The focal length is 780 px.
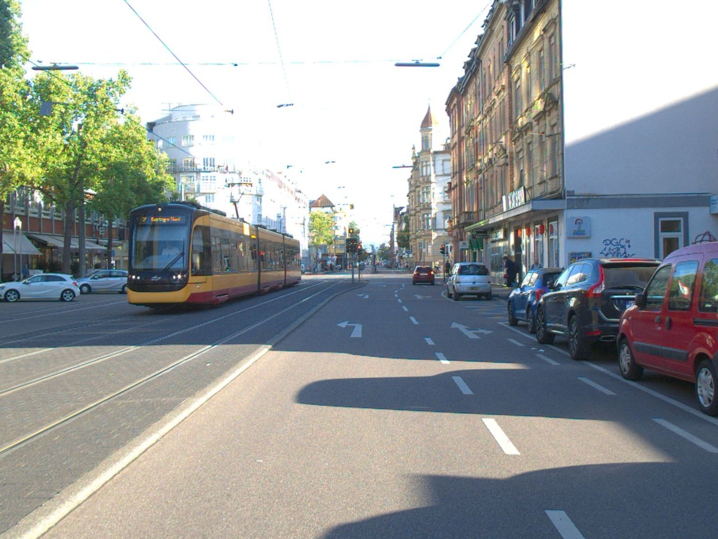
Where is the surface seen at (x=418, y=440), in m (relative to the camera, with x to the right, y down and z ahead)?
(0.57, 1.56, 7.51)

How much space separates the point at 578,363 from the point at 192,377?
244 inches

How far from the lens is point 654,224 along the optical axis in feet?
106

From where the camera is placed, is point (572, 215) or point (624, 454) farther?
point (572, 215)

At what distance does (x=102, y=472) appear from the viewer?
628cm

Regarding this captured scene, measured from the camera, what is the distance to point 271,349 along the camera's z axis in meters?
15.2

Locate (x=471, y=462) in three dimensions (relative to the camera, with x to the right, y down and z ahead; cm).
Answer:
(97, 157, 667)

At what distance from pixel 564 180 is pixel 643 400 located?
24.2 metres

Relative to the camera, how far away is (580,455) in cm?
678

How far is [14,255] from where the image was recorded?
5362cm

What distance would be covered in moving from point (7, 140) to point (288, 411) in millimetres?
42065

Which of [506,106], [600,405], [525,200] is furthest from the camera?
[506,106]

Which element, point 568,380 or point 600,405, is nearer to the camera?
point 600,405

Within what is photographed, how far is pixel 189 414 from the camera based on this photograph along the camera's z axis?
28.1 feet

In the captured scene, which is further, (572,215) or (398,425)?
(572,215)

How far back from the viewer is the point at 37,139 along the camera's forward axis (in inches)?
1817

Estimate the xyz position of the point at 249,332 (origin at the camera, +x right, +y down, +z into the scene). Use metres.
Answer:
(-2.66, 1.46, 19.24)

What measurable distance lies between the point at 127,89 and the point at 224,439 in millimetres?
52160

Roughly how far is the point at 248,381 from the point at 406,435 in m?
4.18

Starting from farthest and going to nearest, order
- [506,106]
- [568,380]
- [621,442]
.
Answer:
1. [506,106]
2. [568,380]
3. [621,442]

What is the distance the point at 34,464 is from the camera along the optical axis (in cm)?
681

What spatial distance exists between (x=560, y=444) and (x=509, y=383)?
360 cm

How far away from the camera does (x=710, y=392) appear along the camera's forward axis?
8.27 metres
